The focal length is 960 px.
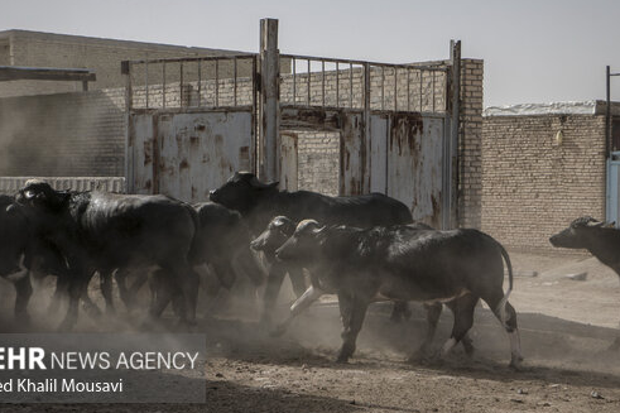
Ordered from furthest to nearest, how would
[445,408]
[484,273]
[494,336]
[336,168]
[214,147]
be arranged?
1. [336,168]
2. [214,147]
3. [494,336]
4. [484,273]
5. [445,408]

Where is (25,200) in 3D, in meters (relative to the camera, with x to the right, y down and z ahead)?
(-3.20, -0.07, 10.80)

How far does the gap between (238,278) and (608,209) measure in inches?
423

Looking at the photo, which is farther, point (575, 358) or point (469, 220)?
point (469, 220)

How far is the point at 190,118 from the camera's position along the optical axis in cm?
1320

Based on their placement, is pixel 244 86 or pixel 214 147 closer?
pixel 214 147

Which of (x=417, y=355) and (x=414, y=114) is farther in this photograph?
(x=414, y=114)

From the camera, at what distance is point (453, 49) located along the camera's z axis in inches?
566

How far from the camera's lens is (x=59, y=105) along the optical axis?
22.9 m

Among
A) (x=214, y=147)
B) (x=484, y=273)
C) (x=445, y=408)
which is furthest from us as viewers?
(x=214, y=147)

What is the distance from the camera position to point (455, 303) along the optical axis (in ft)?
29.8

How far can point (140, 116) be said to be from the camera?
1348cm

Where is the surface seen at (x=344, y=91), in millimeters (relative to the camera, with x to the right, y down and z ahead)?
(650, -2189, 18220)

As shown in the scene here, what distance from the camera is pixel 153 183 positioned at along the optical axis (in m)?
13.4

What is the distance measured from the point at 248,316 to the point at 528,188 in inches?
467

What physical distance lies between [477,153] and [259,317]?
16.3 feet

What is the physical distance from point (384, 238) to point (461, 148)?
570cm

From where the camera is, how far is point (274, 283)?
1062cm

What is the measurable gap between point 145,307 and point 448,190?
17.2ft

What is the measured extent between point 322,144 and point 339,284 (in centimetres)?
964

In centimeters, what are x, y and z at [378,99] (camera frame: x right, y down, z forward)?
(130, -204, 1817)

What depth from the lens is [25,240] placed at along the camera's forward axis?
11.0m

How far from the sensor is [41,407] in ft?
22.5
